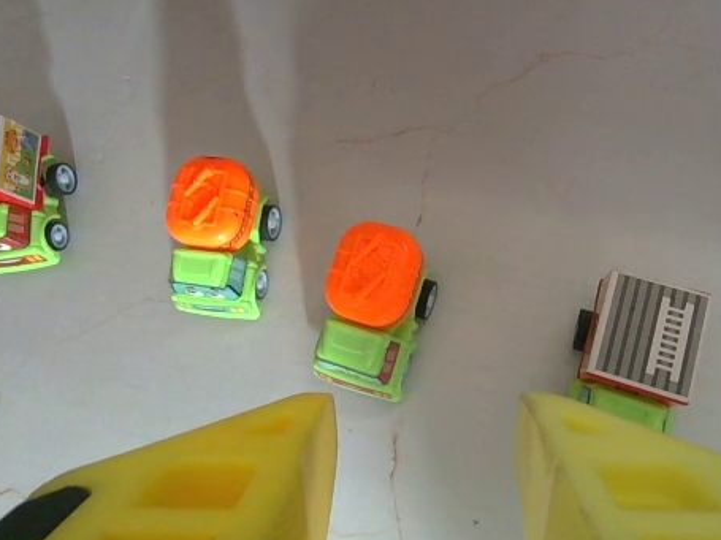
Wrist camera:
(1) In standard image coordinates, where y grows downward, which of the grey-slatted car at [642, 352] or the grey-topped car at [2, 193] has the smaller y value?
a) the grey-topped car
b) the grey-slatted car
Solution: a)
(2) Which object has less sideways clearance from the picture's right border, the grey-topped car at [2, 193] or the orange-topped car at [376, 304]?
a) the orange-topped car
b) the grey-topped car
Solution: a)
(3) If a banner gradually covered the image from the top down, which of the grey-slatted car at [642, 352] or the grey-topped car at [2, 193] would be hidden first?
a) the grey-topped car
b) the grey-slatted car
Solution: a)
(4) If this image were rotated 180 degrees, on which side of the orange-topped car at [376, 304] would the grey-slatted car at [642, 352] be, left or right?
a) left
b) right
Solution: a)
(5) After rotating this photo by 180 degrees, is the grey-topped car at [2, 193] to the left or right of the grey-slatted car at [642, 352]?
a) left
b) right
Solution: b)
